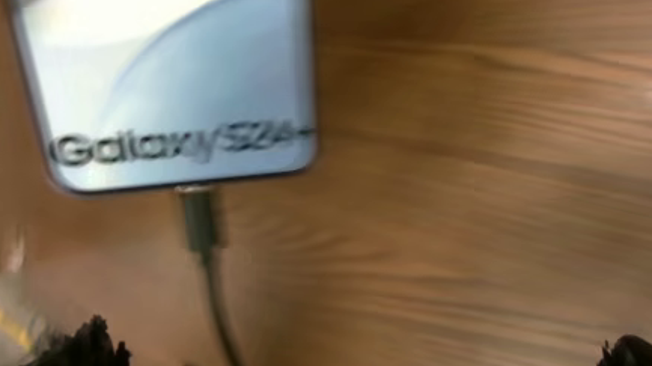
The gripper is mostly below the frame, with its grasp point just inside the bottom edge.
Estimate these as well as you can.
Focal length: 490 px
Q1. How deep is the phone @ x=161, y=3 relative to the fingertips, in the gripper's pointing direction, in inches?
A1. 2.6

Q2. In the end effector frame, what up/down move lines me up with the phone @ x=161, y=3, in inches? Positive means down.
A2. -2.4

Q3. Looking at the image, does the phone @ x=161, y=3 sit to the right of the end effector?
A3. no

